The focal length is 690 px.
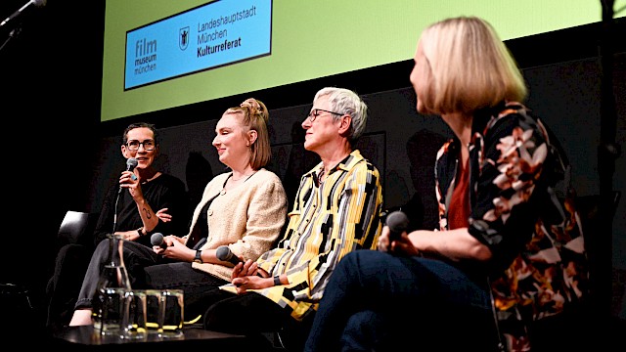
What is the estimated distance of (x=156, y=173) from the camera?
152 inches

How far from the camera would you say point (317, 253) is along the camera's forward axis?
2473mm

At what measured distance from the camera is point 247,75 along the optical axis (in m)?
3.68

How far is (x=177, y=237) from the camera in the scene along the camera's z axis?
10.9 ft

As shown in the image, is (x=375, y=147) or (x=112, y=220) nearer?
(x=375, y=147)

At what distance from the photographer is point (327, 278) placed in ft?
7.68

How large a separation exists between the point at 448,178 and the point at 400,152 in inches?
38.8

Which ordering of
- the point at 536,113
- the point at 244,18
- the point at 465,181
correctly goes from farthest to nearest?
the point at 244,18, the point at 536,113, the point at 465,181

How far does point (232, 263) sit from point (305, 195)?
406mm

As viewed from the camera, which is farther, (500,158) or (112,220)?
(112,220)

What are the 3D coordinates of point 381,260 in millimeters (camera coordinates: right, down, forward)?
(162, 198, 1621)

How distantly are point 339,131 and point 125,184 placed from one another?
126cm

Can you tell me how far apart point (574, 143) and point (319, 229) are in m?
0.94

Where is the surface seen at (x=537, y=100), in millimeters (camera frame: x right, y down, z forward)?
(820, -277, 2525)

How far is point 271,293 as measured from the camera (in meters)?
2.35

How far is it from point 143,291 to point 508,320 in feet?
2.90

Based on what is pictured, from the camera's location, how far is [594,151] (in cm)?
234

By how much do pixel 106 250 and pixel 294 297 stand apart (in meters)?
0.83

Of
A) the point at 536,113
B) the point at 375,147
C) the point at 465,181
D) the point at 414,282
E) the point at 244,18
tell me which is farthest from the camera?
the point at 244,18

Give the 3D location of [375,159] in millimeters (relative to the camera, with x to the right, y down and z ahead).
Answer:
(275, -71, 3057)

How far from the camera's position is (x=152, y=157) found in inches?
151

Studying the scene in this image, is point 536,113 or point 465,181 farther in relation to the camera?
point 536,113

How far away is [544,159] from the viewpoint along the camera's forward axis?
159 centimetres
